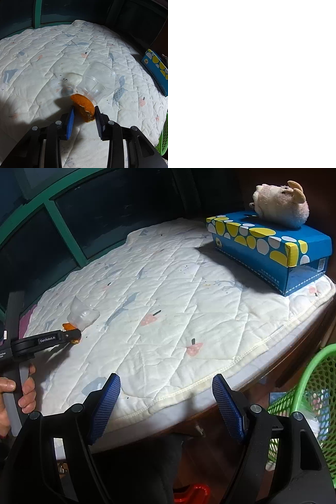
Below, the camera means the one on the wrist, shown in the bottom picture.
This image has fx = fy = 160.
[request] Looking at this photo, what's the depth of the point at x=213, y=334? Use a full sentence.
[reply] The z-distance from the camera to the point at x=213, y=334 is 194 mm.
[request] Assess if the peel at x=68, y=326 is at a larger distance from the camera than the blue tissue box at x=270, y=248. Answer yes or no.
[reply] Yes.
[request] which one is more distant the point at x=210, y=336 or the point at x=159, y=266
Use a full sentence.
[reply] Of the point at x=210, y=336 and the point at x=159, y=266, the more distant from the viewpoint is the point at x=159, y=266.
